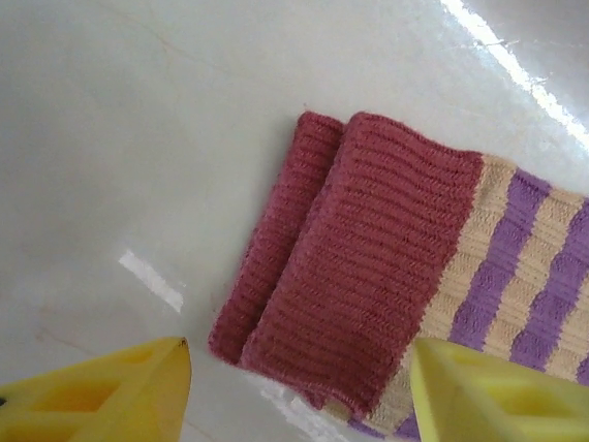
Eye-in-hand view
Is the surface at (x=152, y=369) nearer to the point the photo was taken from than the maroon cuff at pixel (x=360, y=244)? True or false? true
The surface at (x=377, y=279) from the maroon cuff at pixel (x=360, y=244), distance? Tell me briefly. 1.1 centimeters
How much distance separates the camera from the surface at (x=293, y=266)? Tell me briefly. Approximately 10.8 centimeters.
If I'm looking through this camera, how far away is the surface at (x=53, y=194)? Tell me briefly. Estimated at 12.2 centimeters.
